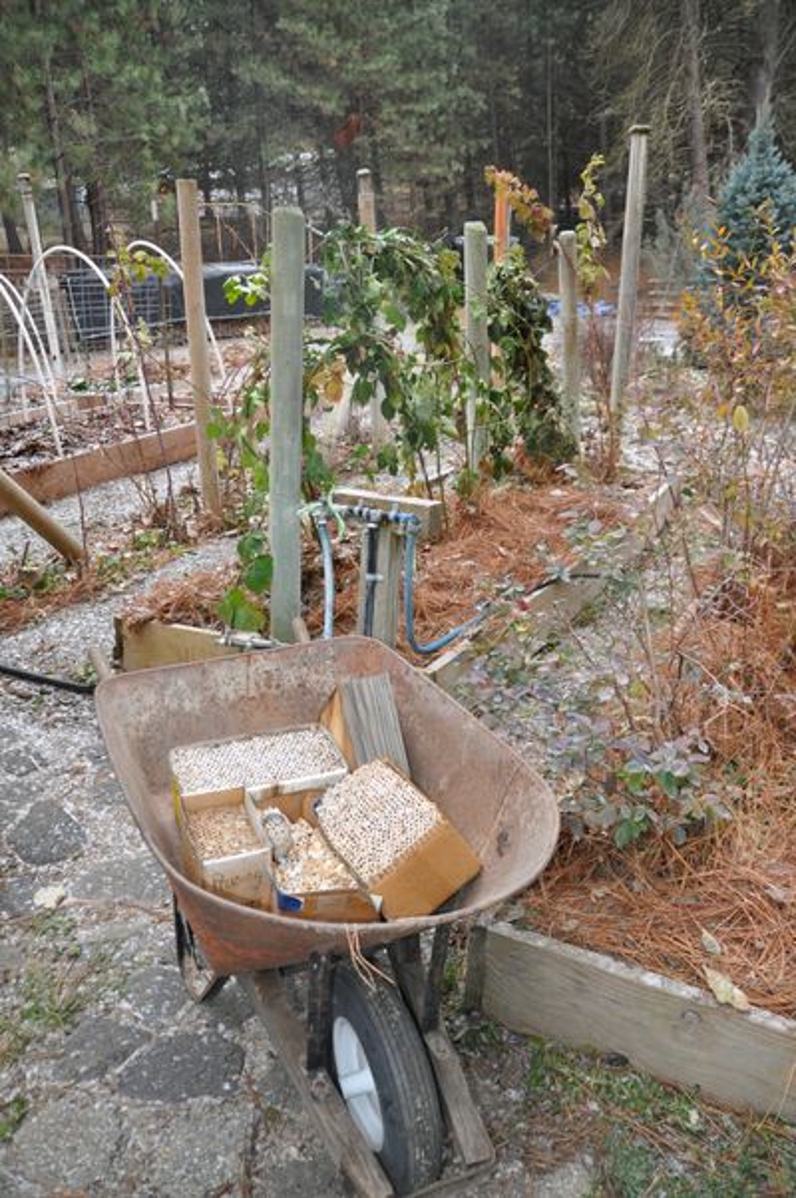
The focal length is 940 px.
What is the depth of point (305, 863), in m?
1.644
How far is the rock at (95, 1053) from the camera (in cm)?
207.6
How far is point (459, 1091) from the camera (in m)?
1.680
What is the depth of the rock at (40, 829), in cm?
278.5
